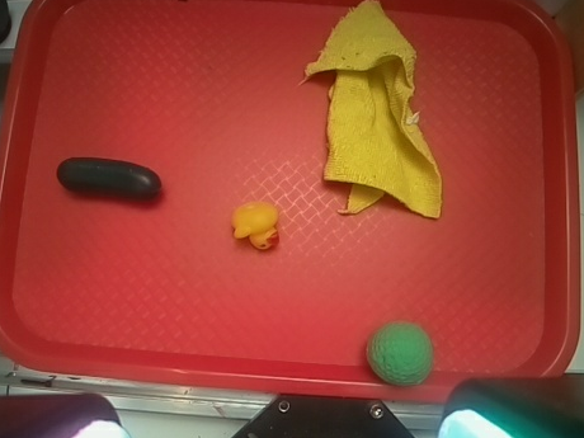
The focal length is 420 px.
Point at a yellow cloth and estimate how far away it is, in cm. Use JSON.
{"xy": [378, 118], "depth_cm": 30.3}
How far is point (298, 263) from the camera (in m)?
0.297
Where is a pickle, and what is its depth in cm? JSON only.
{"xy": [109, 179], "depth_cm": 28.5}
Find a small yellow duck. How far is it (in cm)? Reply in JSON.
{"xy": [255, 224], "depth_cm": 28.7}
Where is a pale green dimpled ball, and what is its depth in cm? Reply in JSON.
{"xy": [400, 353], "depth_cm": 26.4}
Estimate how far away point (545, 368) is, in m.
0.280
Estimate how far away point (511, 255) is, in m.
0.297
